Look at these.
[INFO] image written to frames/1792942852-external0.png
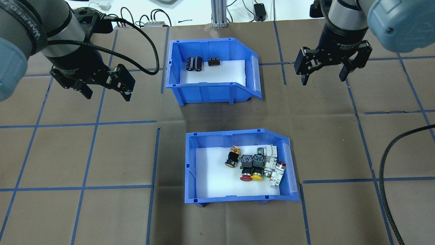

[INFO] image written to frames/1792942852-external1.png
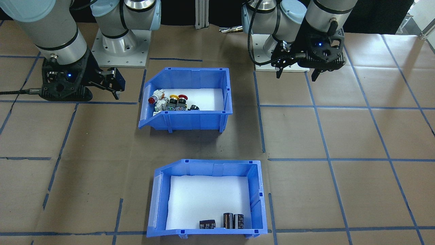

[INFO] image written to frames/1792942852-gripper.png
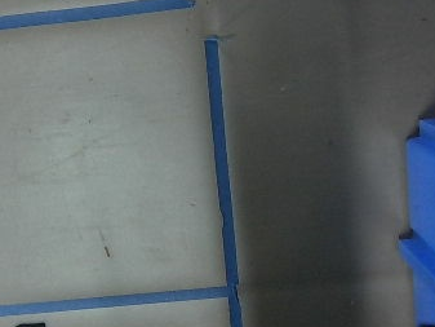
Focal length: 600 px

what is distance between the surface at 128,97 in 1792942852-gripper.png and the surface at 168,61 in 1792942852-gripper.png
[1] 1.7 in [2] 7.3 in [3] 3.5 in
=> 1
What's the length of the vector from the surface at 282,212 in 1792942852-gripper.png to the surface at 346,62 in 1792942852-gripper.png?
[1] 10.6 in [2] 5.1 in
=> 2
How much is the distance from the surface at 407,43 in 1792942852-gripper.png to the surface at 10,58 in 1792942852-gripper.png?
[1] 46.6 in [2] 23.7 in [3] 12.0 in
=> 3
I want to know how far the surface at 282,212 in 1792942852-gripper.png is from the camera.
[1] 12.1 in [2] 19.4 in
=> 2
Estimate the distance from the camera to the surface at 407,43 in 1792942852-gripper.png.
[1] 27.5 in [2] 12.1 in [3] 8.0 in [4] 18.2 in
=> 4
